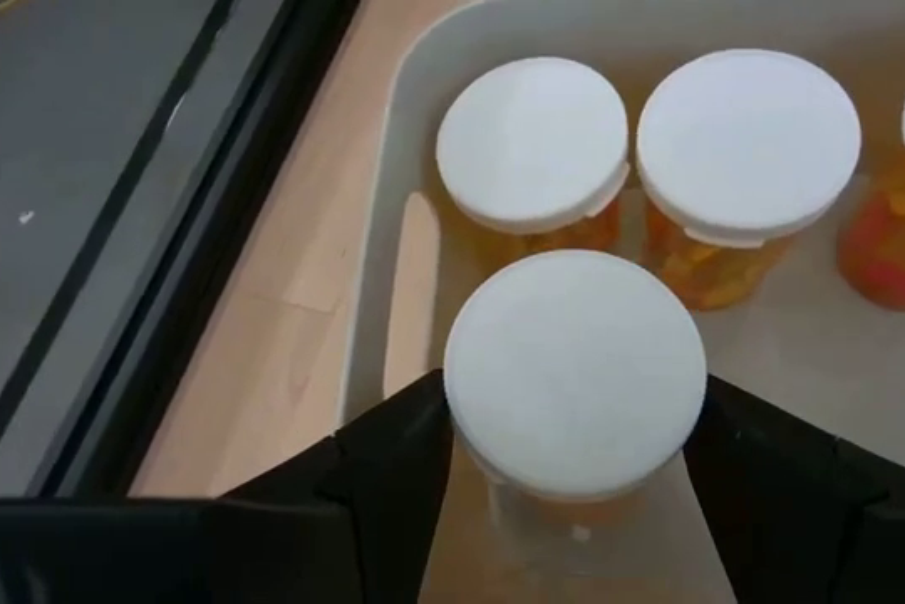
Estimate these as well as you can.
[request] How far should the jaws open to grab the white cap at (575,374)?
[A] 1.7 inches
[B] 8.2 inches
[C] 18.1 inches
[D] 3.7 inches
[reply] A
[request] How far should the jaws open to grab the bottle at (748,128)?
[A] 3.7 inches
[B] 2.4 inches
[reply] B
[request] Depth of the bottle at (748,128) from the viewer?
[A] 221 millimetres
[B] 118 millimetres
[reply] B
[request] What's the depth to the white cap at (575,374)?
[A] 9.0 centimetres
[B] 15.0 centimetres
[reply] A
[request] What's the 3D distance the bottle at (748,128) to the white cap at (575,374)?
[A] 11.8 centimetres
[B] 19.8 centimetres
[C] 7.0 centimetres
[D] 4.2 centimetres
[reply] C
